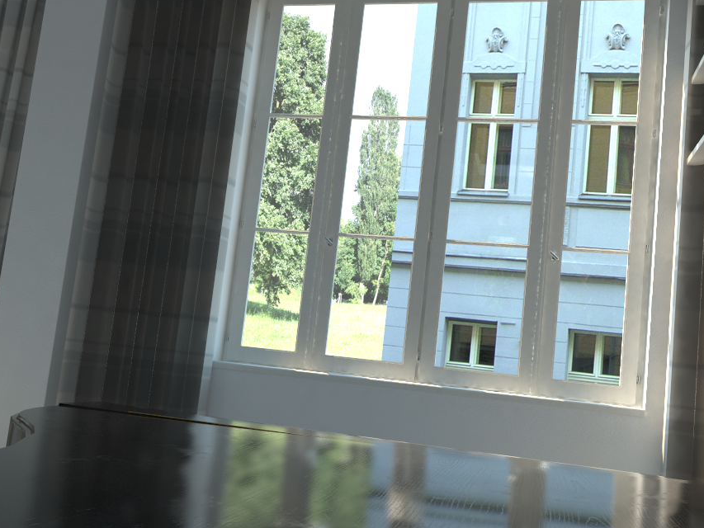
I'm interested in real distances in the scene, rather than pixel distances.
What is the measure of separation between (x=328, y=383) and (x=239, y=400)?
1.47 feet

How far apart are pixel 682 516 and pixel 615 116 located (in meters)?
2.81

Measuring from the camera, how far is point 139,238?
363 cm

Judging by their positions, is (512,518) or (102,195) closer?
(512,518)

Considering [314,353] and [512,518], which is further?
[314,353]

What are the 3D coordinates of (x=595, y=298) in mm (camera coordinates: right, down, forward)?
(1096, 154, 3290)

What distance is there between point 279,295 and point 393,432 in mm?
888

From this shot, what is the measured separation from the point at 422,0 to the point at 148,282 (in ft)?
6.44

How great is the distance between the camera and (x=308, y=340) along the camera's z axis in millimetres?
3558

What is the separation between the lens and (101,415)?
56.3 inches

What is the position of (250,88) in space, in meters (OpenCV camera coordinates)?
(-0.52, -0.90, 3.79)

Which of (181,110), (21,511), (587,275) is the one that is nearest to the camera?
(21,511)

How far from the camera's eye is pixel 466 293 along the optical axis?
3430 mm

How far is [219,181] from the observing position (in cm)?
368

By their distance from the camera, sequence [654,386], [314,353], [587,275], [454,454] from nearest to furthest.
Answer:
[454,454], [654,386], [587,275], [314,353]

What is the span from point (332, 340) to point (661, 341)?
1479mm

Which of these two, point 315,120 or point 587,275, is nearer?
point 587,275

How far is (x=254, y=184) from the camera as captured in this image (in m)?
3.77

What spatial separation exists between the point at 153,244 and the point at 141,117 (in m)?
0.67

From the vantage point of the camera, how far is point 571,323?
10.8 feet

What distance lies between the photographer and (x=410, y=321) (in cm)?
346

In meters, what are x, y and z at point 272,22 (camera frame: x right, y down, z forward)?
(-0.42, -1.27, 3.89)

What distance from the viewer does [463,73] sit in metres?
3.61
